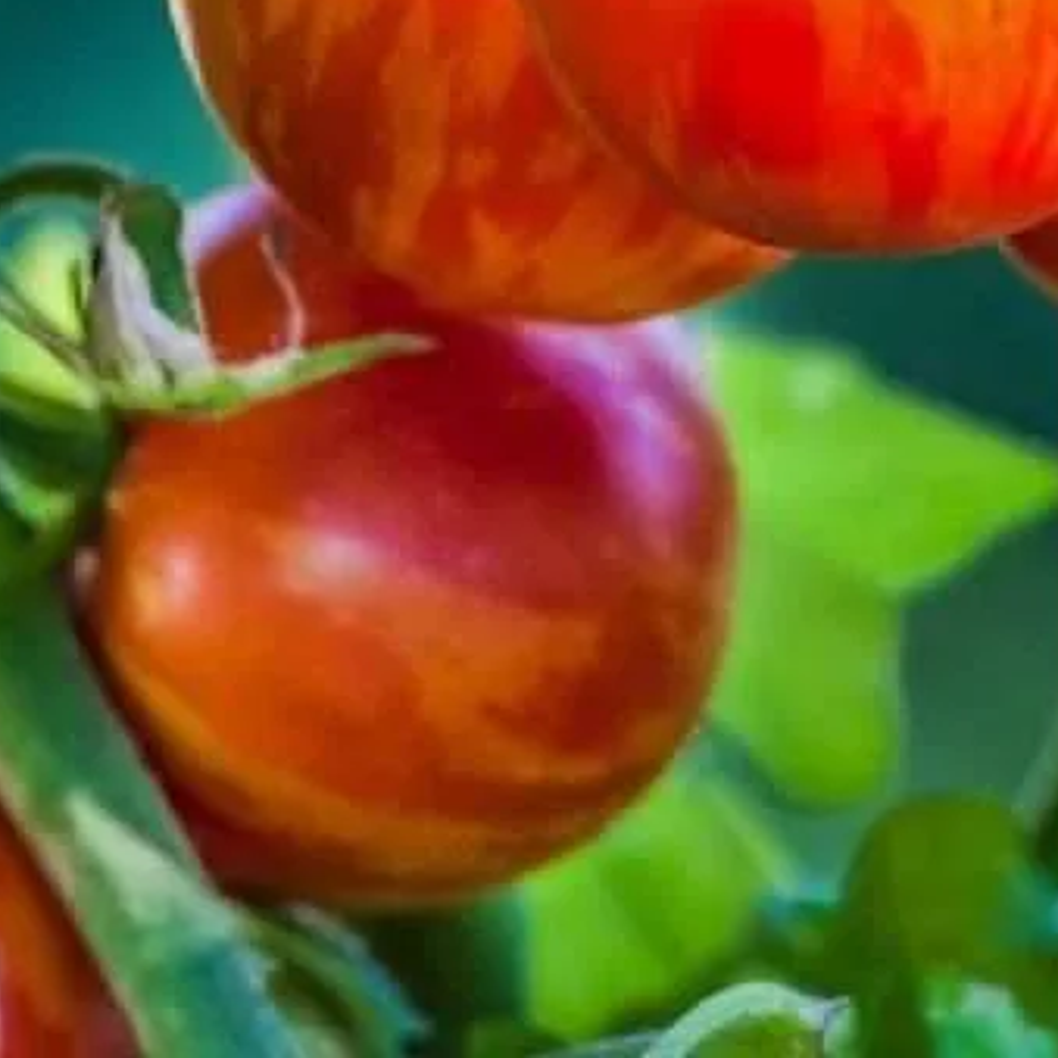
the green leaf at <847, 550> z-depth: 66.0 cm
the green leaf at <847, 550> width estimate: 5.0 cm
